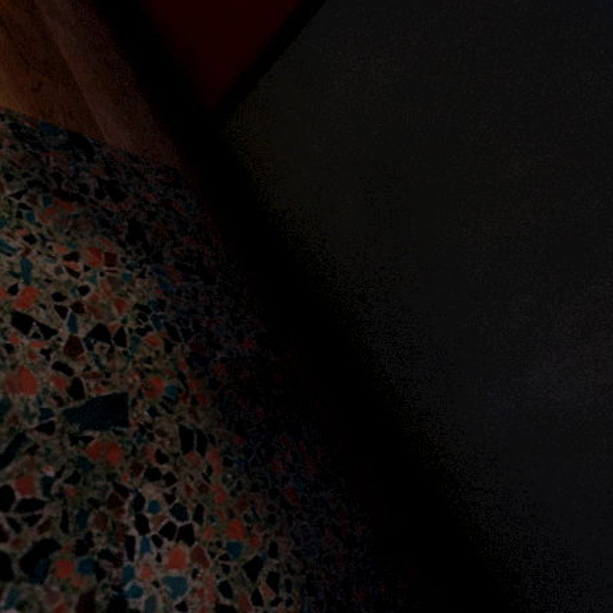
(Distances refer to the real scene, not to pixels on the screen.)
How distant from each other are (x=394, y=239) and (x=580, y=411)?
29 centimetres

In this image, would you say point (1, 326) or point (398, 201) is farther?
point (398, 201)

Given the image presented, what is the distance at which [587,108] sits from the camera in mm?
499

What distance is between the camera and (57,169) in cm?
53

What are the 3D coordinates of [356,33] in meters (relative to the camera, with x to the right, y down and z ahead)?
(0.06, -0.37, 0.62)

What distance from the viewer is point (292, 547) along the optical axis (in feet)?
1.52

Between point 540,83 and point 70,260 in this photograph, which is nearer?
point 70,260

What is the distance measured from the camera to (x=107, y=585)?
0.30 meters

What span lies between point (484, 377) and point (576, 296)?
0.43 ft

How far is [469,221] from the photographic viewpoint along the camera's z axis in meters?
0.55

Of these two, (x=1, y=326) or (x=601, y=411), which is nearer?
(x=1, y=326)

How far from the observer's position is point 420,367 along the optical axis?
0.58 meters

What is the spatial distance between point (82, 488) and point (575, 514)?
1.73ft

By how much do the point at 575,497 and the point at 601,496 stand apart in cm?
2

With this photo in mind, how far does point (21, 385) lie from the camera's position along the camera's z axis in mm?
334

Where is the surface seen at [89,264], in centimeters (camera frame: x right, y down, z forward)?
(-26, -5, 48)

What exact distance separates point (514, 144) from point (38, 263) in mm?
547

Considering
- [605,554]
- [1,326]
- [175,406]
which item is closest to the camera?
[1,326]

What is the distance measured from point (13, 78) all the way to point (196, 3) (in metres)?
0.34

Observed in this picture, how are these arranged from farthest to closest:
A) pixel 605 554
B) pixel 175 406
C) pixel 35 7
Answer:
pixel 35 7
pixel 605 554
pixel 175 406

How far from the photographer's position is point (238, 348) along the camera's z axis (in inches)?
24.0

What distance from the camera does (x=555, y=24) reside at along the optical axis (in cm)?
51

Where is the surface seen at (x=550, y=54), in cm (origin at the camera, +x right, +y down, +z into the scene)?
(26, -27, 52)
